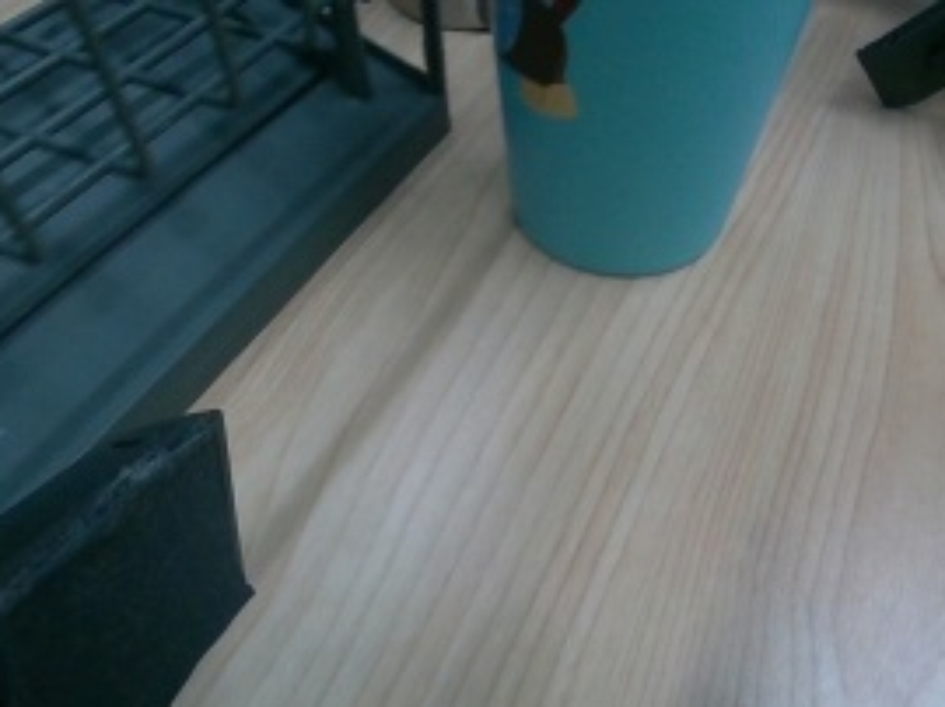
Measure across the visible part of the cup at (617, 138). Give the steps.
Physical size ≈ 5.9 cm
Opposite edges: (505, 138), (757, 138)
Size in the image = 757 - 505 = 252 px
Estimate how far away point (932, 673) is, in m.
0.14
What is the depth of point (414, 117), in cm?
21.8
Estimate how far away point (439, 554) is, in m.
0.15
